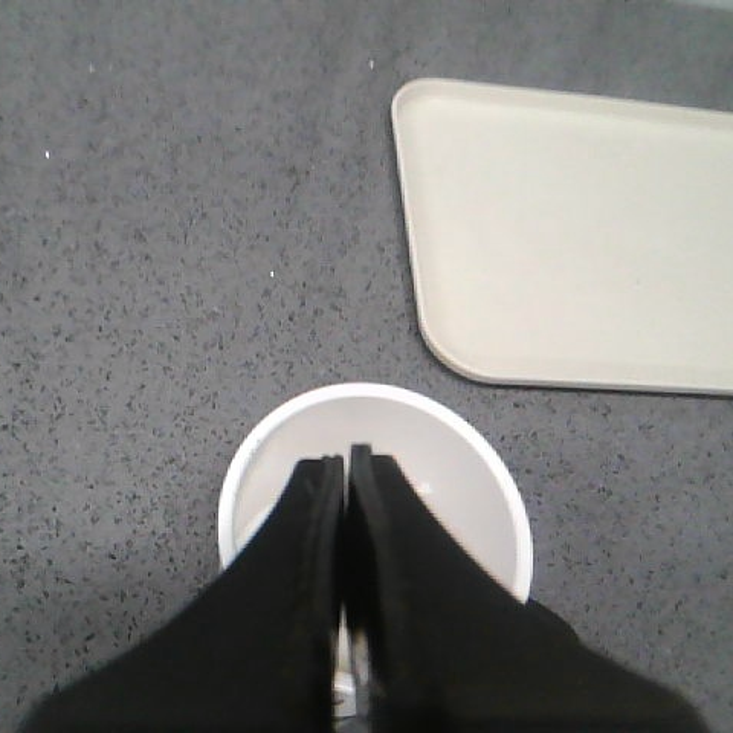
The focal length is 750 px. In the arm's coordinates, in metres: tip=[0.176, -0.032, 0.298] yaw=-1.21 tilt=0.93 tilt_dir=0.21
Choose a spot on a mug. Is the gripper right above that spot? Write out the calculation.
Mug: pixel (466, 466)
Where the gripper would land: (216, 691)
Gap right in the image ≈ 0.068 m
Gap up in the image ≈ 0.062 m
Image right, in the arm's axes = (cos(yaw), sin(yaw)) = (cos(-1.21), sin(-1.21)) = (0.353, -0.936)
Image up, in the arm's axes = (-sin(yaw), cos(yaw)) = (0.936, 0.353)
Move = gap right · image right + gap up · image up = 0.068 · (0.353, -0.936) + 0.062 · (0.936, 0.353) = (0.082, -0.042) m
Target = tip + move = (0.176, -0.032) + (0.082, -0.042) = (0.258, -0.074) m
Distance to move = √(0.082² + (-0.042)²) = 0.092 m
Lined up (within 0.02 m)? 0.092 ≥ 0.02, so no
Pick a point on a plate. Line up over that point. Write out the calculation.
Plate: pixel (619, 245)
Where the gripper would land: (216, 691)
Gap right in the image ≈ 0.201 m
Gap up in the image ≈ 0.239 m
Image right, in the arm's axes = (cos(yaw), sin(yaw)) = (cos(-1.21), sin(-1.21)) = (0.353, -0.936)
Image up, in the arm's axes = (-sin(yaw), cos(yaw)) = (0.936, 0.353)
Move = gap right · image right + gap up · image up = 0.201 · (0.353, -0.936) + 0.239 · (0.936, 0.353) = (0.295, -0.104) m
Target = tip + move = (0.176, -0.032) + (0.295, -0.104) = (0.471, -0.136) m
Distance to move = √(0.295² + (-0.104)²) = 0.313 m
Lined up already (within 0.02 m)? 0.313 ≥ 0.02, so no
